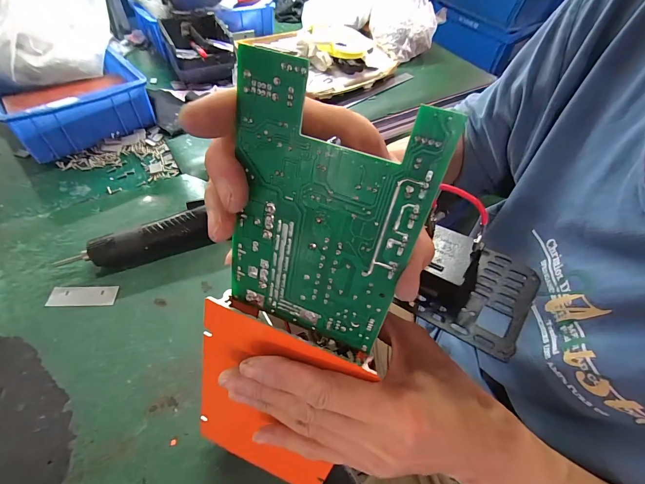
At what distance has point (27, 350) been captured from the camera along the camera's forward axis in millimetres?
315

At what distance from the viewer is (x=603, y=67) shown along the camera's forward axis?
0.22 metres

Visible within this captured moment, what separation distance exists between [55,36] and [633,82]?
2.568 ft

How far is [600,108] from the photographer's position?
229 millimetres

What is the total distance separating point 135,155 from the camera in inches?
19.89

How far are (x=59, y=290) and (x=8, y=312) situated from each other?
0.154ft

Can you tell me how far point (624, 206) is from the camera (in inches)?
8.01

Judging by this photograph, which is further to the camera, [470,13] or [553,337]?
[470,13]

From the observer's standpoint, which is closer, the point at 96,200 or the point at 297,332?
the point at 297,332

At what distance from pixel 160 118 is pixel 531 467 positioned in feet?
2.09

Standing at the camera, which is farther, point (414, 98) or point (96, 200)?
point (414, 98)

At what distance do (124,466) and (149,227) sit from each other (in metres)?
0.24

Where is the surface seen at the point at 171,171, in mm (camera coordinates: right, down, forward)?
(-234, -109, 488)

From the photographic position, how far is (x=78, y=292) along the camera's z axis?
35.7cm

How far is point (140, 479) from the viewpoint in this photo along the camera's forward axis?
0.26 meters

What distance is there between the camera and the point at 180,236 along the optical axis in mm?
391

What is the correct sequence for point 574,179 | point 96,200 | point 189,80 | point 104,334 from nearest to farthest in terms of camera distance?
point 574,179 < point 104,334 < point 96,200 < point 189,80

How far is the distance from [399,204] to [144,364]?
0.32 metres

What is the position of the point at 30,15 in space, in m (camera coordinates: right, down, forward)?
(-0.466, -0.361, 0.502)

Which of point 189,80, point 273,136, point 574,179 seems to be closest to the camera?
point 273,136

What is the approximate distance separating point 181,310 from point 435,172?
0.33 meters

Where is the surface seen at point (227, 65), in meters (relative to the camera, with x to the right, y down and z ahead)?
(-0.191, -0.356, 0.634)

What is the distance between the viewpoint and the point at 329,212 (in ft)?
0.46
